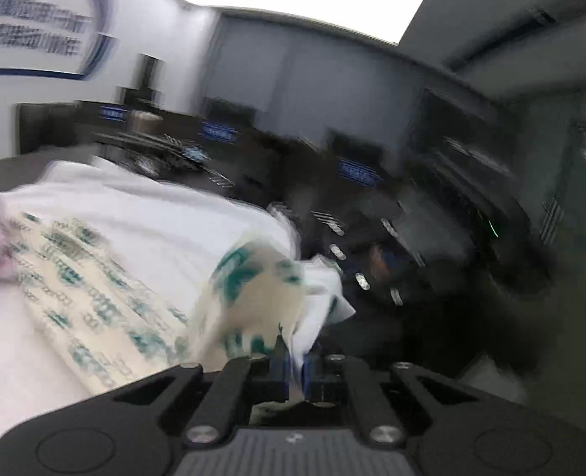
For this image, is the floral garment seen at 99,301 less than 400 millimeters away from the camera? Yes.
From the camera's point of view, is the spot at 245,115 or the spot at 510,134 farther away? spot at 510,134
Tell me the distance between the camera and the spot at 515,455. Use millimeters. 38
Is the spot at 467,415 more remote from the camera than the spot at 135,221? No.
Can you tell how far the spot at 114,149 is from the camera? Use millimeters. 863
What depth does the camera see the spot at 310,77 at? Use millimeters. 4103
